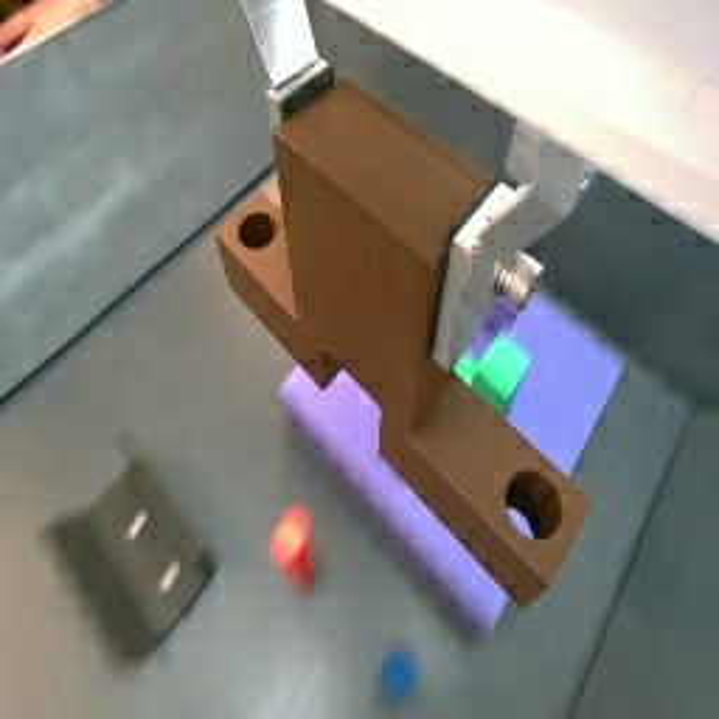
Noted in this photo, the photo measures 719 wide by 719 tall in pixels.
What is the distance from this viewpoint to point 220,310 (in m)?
0.50

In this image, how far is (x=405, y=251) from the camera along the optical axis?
10.8 centimetres

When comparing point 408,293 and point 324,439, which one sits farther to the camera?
point 324,439

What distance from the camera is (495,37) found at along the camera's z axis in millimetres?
71

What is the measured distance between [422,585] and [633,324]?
306mm

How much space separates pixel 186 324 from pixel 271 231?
0.31m

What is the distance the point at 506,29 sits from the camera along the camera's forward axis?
0.228ft

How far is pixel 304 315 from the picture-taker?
0.18m

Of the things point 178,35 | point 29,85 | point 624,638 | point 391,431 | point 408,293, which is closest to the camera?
point 408,293

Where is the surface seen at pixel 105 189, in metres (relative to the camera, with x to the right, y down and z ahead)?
(-0.278, -0.144, 0.490)

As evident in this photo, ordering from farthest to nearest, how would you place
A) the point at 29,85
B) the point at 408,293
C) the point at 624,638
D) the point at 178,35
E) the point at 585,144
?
1. the point at 178,35
2. the point at 29,85
3. the point at 624,638
4. the point at 408,293
5. the point at 585,144

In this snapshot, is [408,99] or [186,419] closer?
[186,419]

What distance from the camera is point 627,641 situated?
344mm

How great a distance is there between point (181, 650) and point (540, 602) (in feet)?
1.00

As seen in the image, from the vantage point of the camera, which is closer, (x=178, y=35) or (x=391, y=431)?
(x=391, y=431)

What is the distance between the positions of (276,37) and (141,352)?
413 millimetres

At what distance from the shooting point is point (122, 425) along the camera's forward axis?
442 mm

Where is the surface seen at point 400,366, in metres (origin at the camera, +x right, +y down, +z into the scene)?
(0.015, 0.002, 0.139)

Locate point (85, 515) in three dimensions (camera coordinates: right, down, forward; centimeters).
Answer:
(-24.2, 10.7, 39.6)

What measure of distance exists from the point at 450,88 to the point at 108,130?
1.269ft

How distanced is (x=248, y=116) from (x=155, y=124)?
119mm

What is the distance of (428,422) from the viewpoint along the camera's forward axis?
16.5 centimetres

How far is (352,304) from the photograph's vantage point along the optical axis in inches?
5.60
